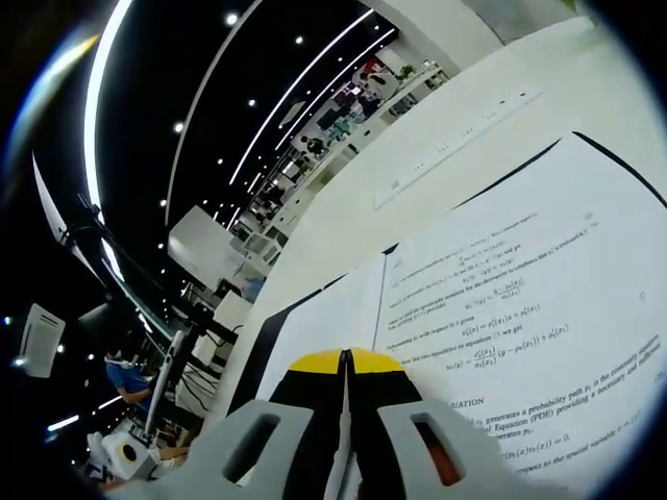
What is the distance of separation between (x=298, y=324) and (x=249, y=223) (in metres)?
5.247

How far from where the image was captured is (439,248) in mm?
143

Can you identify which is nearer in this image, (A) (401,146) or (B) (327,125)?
(A) (401,146)

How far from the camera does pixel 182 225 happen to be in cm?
381.3

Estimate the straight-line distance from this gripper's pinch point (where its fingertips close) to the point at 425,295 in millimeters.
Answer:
60

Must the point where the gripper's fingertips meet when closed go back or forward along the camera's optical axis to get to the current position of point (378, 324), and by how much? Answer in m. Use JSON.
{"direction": "forward", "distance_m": 0.021}

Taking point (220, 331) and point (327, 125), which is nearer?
point (220, 331)

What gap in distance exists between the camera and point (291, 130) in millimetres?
5106

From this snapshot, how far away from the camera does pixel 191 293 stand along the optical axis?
4459mm

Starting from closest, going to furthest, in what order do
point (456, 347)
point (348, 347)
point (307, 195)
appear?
point (456, 347)
point (348, 347)
point (307, 195)

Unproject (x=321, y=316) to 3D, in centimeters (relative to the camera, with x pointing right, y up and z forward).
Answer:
(-2.1, -6.4, 22.7)

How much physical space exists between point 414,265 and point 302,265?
0.997 ft

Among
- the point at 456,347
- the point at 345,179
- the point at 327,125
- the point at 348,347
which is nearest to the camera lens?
the point at 456,347

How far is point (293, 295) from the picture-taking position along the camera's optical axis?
360 mm

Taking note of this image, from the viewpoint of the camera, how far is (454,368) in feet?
0.269

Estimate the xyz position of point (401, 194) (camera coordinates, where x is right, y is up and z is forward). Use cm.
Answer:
(7.9, 8.0, 27.4)

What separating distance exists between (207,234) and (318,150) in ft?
10.404

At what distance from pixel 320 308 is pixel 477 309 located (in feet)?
0.581

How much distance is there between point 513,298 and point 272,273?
637mm

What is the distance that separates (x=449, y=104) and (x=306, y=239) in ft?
1.589

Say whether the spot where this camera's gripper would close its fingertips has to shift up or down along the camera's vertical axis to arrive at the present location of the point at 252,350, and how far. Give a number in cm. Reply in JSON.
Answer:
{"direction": "down", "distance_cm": 11.0}

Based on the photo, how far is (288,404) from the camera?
6.0 centimetres

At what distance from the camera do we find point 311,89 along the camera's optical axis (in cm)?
492.1

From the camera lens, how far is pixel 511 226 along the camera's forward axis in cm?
10.0

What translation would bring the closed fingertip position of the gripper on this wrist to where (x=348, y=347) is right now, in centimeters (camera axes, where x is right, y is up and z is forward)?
(0.1, -0.8, 3.1)

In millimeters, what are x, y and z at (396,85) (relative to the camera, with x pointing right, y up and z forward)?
(1010, 3121, 3095)
